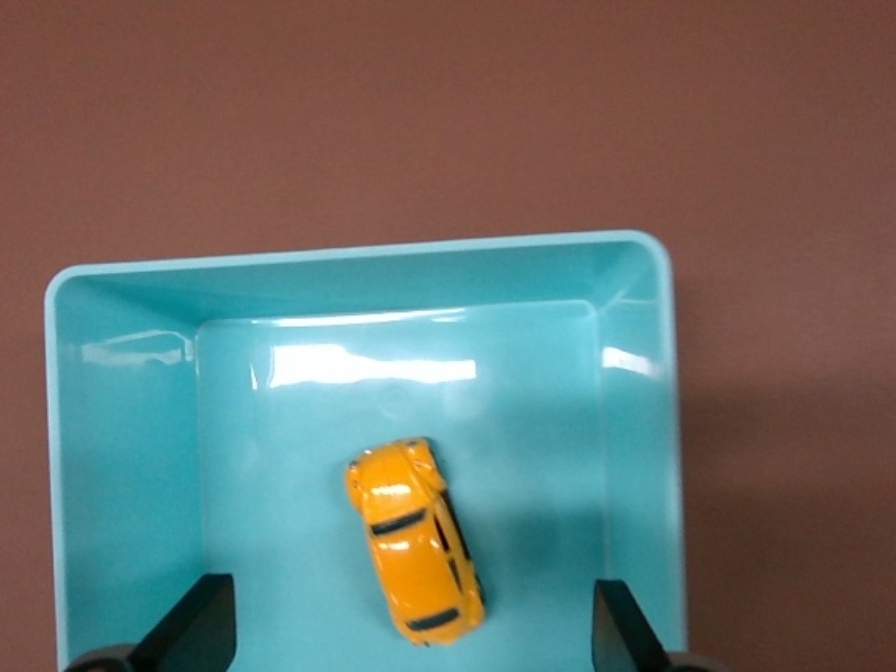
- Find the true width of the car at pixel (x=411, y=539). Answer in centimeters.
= 4.4
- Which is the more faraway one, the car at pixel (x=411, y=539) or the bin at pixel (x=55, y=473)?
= car
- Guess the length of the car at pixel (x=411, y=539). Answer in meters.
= 0.102
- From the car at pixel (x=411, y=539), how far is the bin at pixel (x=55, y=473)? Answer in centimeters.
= 15.2
